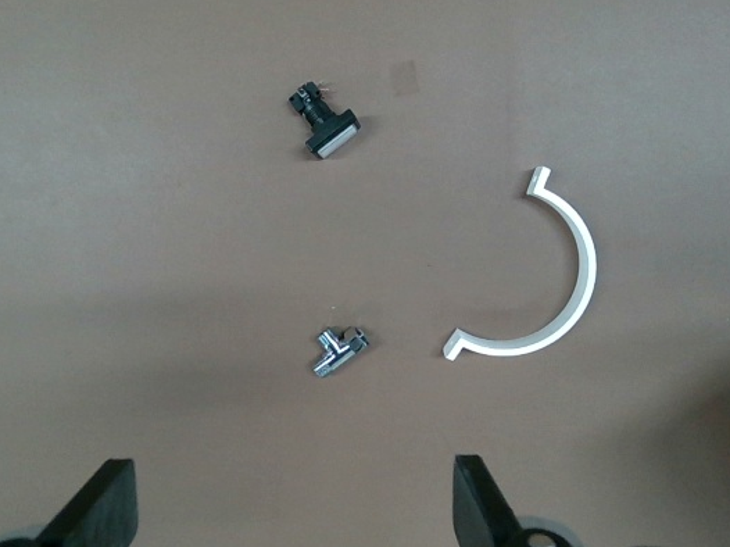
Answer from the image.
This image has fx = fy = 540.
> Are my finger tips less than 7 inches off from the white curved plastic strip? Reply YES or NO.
NO
